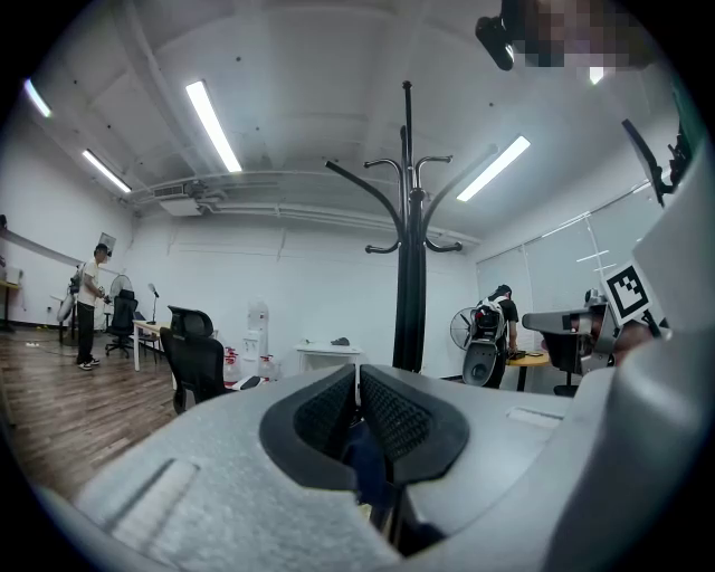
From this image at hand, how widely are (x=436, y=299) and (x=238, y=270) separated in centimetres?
369.0

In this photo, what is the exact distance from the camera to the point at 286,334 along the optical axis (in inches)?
100.59

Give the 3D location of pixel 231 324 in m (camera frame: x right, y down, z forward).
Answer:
(-2.096, 0.712, 2.397)

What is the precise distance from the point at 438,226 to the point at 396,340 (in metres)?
3.487

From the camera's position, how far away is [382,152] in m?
2.438

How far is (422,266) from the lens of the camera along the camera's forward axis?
31.4 centimetres

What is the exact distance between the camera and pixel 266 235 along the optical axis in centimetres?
284.1

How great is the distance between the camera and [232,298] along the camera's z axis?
8.168ft

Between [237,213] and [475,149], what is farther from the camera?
[237,213]

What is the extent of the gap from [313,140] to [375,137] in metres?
1.000

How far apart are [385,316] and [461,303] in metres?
1.690

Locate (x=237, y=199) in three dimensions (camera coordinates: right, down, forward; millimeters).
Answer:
(-2161, -1495, 2487)

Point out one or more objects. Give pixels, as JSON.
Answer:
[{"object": "white ceiling", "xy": [324, 101]}]

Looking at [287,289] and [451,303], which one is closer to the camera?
[287,289]

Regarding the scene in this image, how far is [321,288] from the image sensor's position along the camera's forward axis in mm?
2809

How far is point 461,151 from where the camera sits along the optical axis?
209.7cm

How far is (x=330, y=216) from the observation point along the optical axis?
266.1cm
